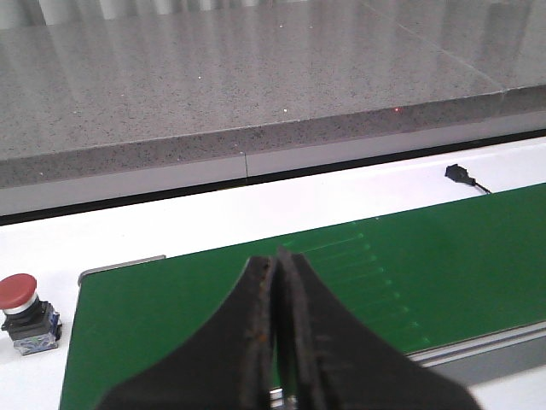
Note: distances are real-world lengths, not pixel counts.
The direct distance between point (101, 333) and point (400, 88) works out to 50.3 cm.
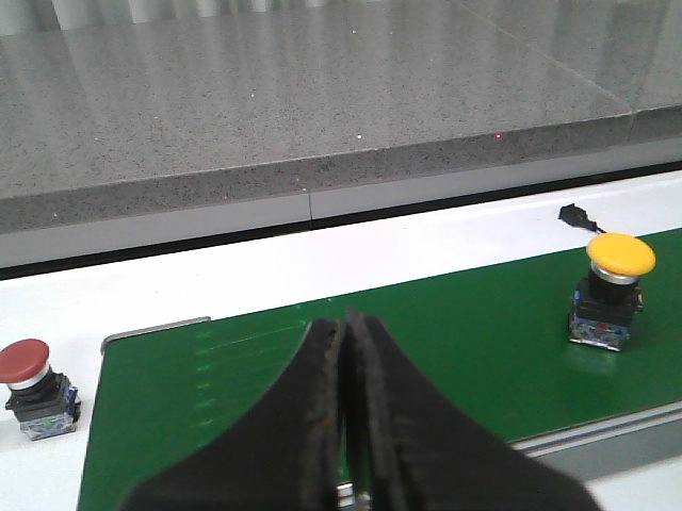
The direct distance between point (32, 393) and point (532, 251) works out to 46.7 cm.
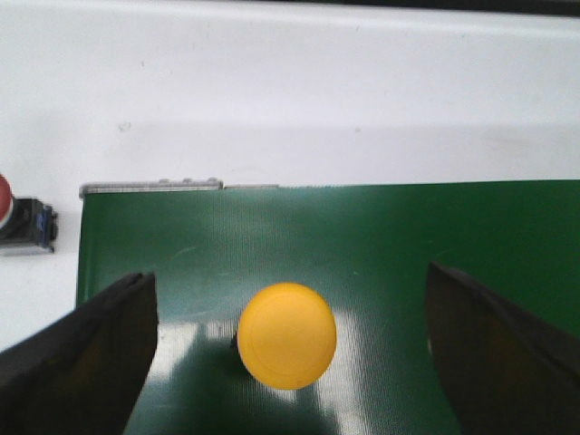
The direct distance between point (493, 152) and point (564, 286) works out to 13.5 cm.
